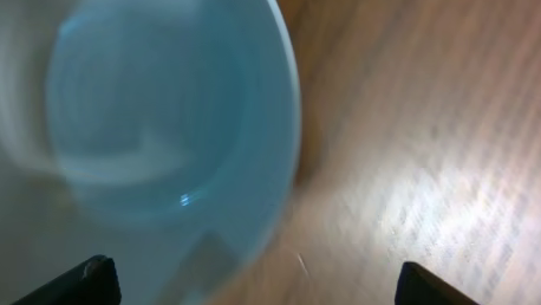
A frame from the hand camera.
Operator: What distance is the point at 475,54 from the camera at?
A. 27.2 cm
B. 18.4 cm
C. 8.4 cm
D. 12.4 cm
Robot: D
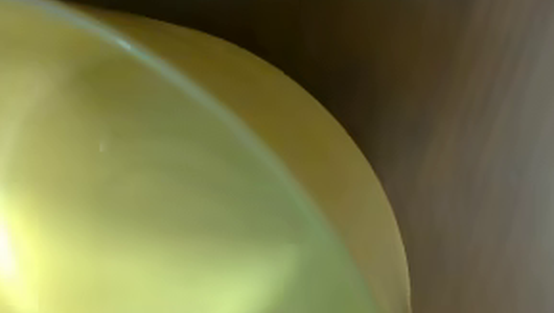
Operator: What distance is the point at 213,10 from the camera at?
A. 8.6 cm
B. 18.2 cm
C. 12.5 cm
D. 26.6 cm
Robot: C
